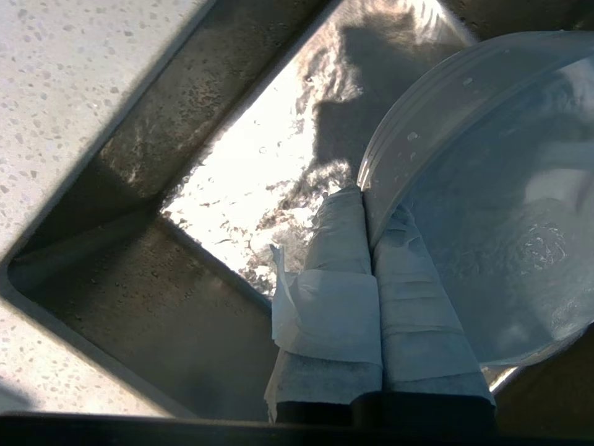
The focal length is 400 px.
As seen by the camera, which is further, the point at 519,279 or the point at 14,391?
the point at 14,391

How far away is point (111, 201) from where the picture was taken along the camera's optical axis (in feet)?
1.067

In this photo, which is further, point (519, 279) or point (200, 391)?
point (200, 391)

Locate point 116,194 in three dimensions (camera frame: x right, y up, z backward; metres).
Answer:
(-0.141, 0.022, -0.324)

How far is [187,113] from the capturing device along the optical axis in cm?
31.8

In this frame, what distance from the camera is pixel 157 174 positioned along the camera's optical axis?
0.376 m

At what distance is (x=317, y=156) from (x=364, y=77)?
9.7 cm

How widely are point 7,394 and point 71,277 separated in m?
0.081

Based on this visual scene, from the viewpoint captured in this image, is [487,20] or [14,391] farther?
[487,20]

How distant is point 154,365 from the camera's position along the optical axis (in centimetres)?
28.9

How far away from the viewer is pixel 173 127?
31.6 centimetres

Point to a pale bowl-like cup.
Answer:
(539, 204)

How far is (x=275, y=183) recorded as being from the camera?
1.444 ft

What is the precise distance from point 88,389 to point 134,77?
0.637 feet

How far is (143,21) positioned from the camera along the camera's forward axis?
0.214 m

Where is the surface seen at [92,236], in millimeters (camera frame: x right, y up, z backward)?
(-168, -12, -341)

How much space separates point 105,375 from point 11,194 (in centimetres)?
12.2

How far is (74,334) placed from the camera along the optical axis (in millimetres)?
265
